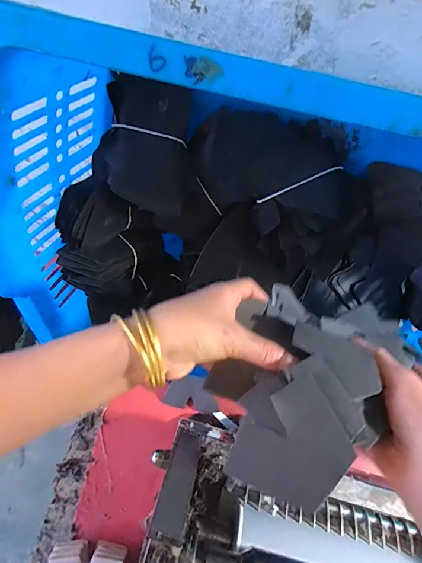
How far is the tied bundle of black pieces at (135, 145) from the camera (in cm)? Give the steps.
Endpoints: (157, 80), (132, 204)
True span ~ 13.8 cm
Span in pixels = sqrt((157 - 132)**2 + (204 - 80)**2) = 126 px
Focal length ~ 350 px
Depth = focal length * true span / span in pixels = 350 * 13.8 / 126 = 38.3 cm
